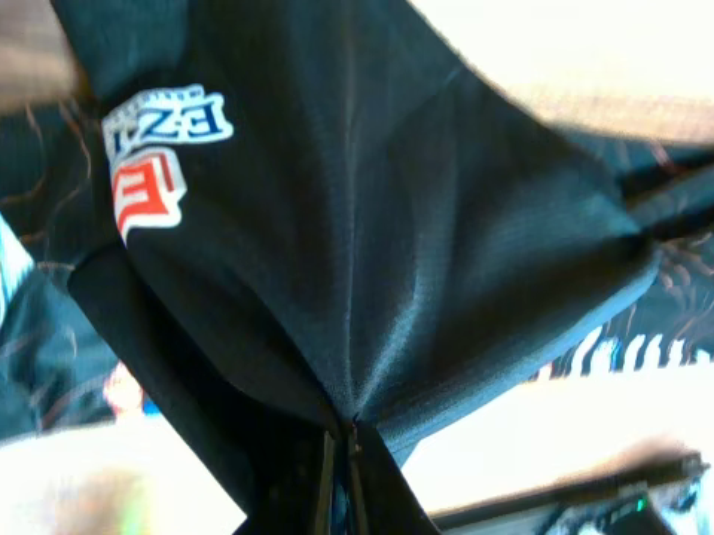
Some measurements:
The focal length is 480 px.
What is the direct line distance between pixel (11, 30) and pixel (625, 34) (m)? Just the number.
0.237
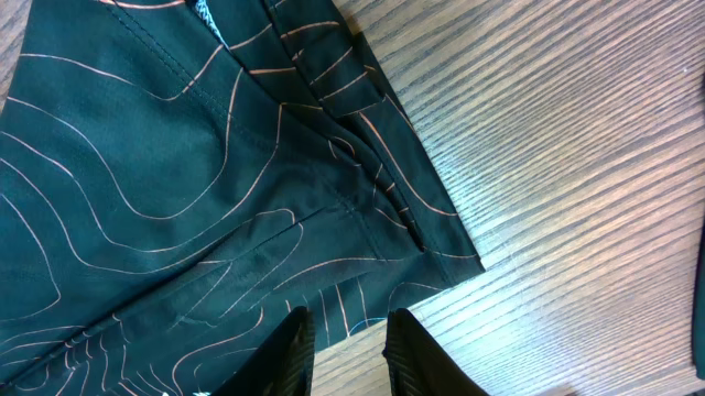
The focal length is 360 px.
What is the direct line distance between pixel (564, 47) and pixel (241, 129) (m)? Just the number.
0.127
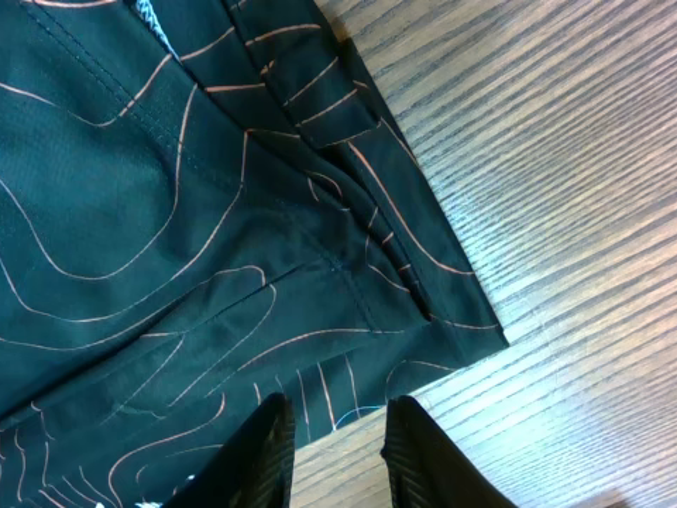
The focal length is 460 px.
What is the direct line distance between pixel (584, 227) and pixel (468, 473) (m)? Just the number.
0.135
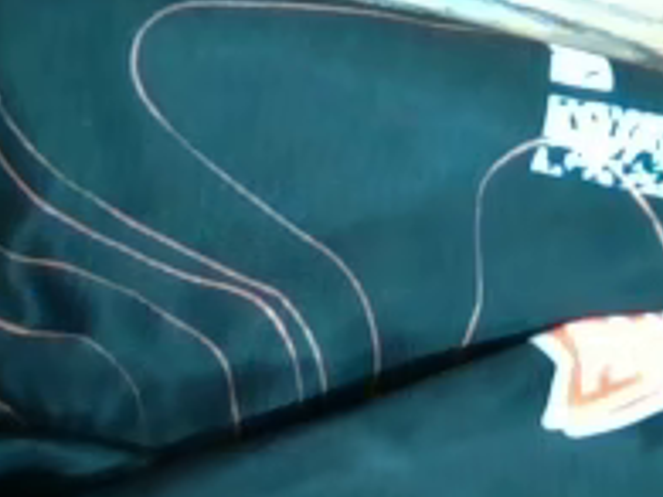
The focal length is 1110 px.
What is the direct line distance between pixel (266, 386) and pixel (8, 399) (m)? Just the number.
0.042
